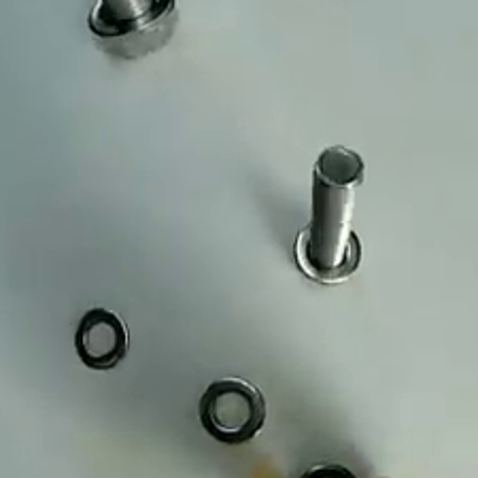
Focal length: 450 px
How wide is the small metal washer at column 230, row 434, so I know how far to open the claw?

It's about 0.019 m across.

